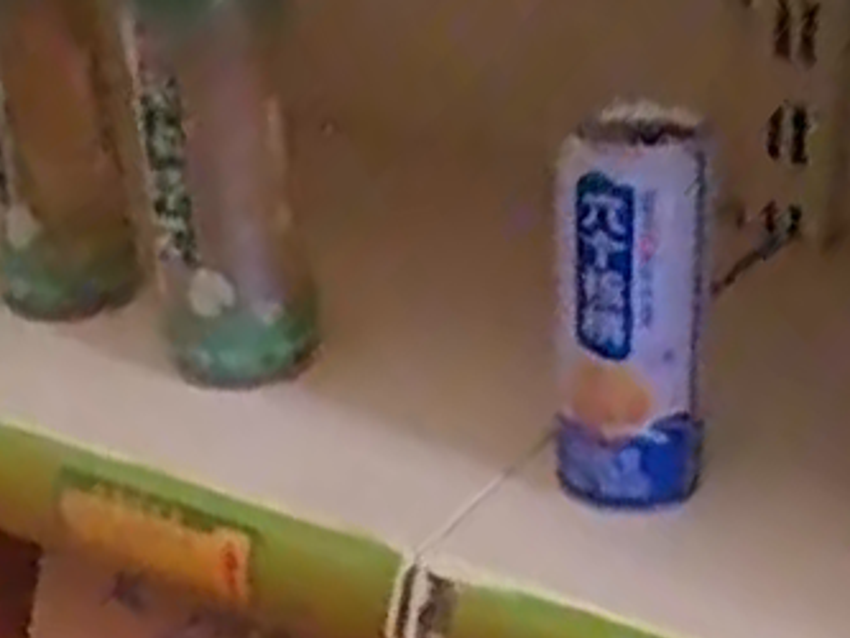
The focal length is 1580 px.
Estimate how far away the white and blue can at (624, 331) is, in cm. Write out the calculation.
Edges: (631, 101), (631, 509)
True span ≈ 13.8 cm
Span in the image = 509 − 101 = 408 px
Depth = focal length × true span ÷ span in the image = 1580 × 13.8 ÷ 408 = 53.4 cm
